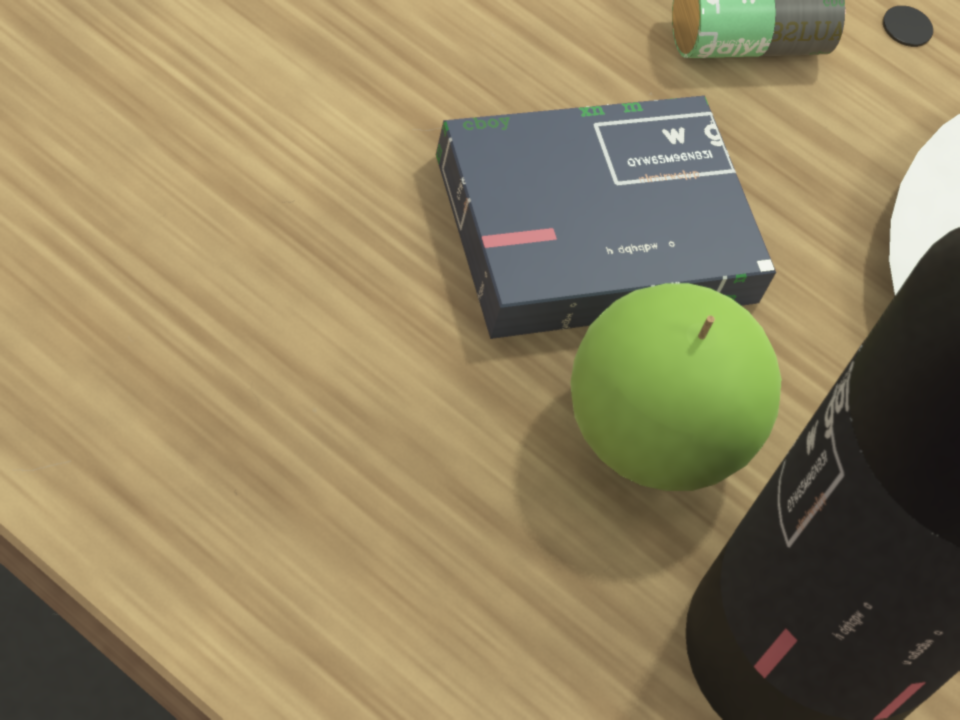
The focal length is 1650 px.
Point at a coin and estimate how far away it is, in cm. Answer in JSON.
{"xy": [907, 26], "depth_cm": 69.2}
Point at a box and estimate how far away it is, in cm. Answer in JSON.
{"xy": [597, 210], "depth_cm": 58.9}
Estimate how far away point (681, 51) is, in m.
0.66
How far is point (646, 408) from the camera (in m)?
0.51
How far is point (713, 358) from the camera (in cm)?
51.3
